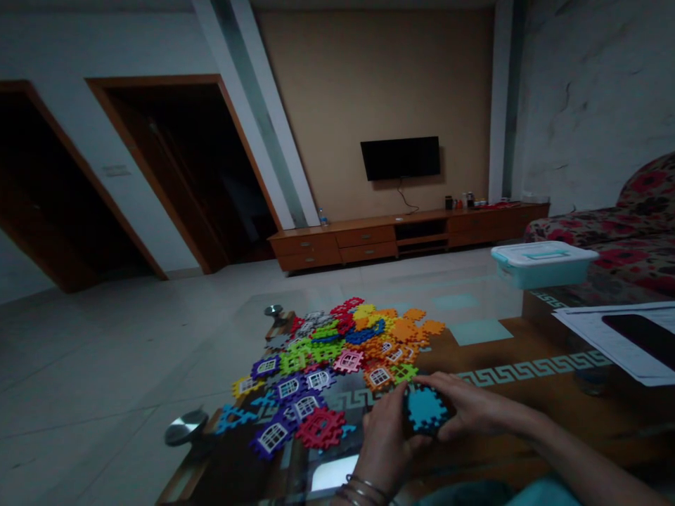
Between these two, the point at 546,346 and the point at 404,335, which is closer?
the point at 404,335

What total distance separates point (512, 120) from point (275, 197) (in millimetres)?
2448

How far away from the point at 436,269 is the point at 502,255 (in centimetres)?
131.5

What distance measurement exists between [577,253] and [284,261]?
194.4 cm

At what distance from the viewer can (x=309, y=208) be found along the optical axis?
7.451ft

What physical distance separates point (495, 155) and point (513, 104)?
1.827ft

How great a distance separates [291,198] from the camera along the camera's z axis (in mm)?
2224

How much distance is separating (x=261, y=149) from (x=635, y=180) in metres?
2.620

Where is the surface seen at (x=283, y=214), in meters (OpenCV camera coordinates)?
(-0.480, -0.485, 2.262)

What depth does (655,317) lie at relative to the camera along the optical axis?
347 mm

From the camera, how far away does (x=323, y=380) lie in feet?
1.450

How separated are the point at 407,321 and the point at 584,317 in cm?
41.9

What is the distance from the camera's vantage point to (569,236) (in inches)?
33.72

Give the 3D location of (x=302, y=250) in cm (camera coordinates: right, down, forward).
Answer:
(-27.9, -3.5, 201.7)

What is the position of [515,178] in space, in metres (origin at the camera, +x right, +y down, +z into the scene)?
(1.947, -1.090, 2.055)

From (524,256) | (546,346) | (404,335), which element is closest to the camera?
(404,335)

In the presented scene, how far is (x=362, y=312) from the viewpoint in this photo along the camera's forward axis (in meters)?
0.629

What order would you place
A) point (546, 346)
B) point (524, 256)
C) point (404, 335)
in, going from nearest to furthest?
point (404, 335)
point (524, 256)
point (546, 346)

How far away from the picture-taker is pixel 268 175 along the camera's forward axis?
6.872 ft

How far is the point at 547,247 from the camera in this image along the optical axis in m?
0.579

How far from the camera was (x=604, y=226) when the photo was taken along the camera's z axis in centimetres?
87.5

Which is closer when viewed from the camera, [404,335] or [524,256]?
[404,335]
